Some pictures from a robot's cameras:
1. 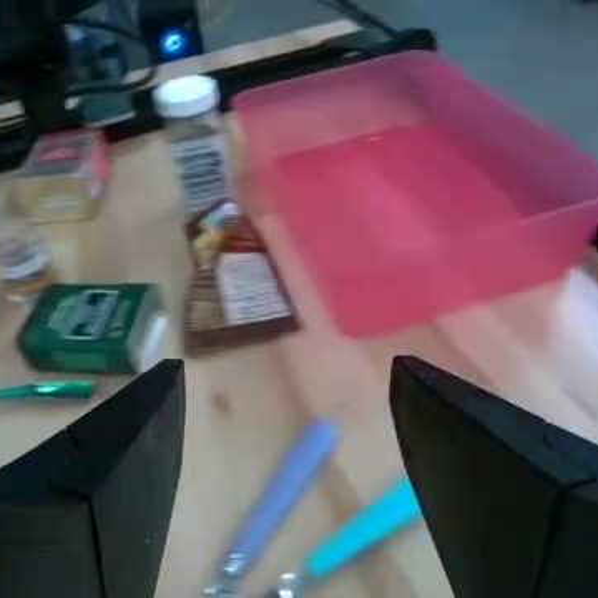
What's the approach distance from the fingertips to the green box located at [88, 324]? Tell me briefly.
Estimated 0.229 metres.
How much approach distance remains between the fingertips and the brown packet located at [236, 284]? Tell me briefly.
0.278 metres more.
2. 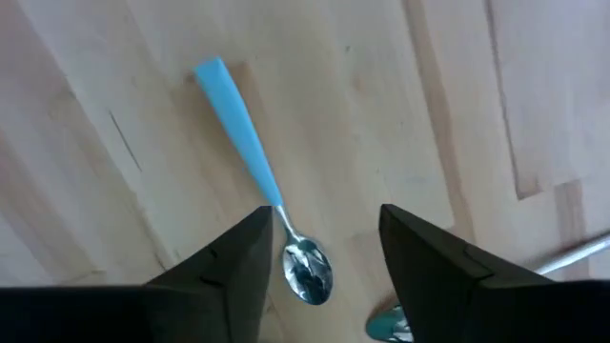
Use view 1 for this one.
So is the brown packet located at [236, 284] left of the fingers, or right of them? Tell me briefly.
Left, judging by the image.
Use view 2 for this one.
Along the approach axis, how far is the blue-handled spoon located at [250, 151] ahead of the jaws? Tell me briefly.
0.089 metres or so.
